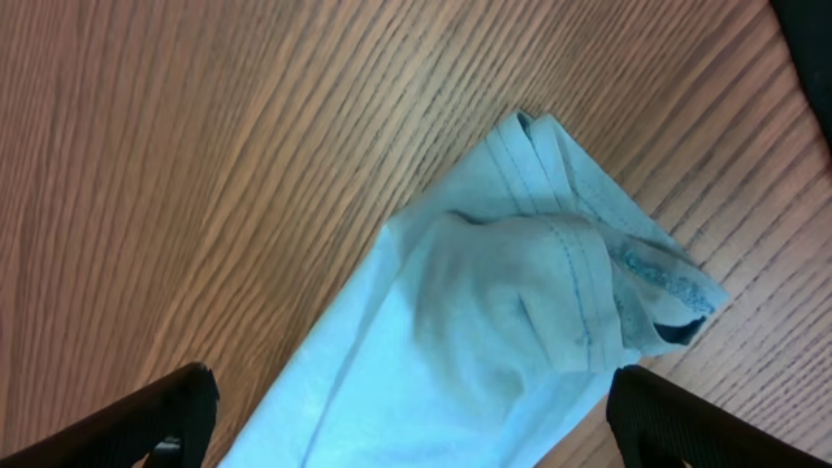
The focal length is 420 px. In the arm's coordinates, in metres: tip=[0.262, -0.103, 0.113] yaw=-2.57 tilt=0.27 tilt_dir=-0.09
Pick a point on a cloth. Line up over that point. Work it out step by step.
Cloth: at (524, 285)
Going straight down, the gripper lands at: (456, 268)
Error right in the picture ≈ 0.027 m
Error up in the picture ≈ -0.002 m
Picture right, in the arm's axes = (cos(yaw), sin(yaw)) = (cos(-2.57), sin(-2.57)) = (-0.841, -0.541)
Picture up, in the arm's axes = (-sin(yaw), cos(yaw)) = (0.541, -0.841)
Move = error right × picture right + error up × picture up = 0.027 × (-0.841, -0.541) + (-0.002) × (0.541, -0.841) = (-0.024, -0.013) m
Goal = tip + move = (0.262, -0.103) + (-0.024, -0.013) = (0.238, -0.116) m
Length of the move = √((-0.024)² + (-0.013)²) = 0.027 m
Lined up before the move (within 0.02 m)? 0.027 ≥ 0.02, so no
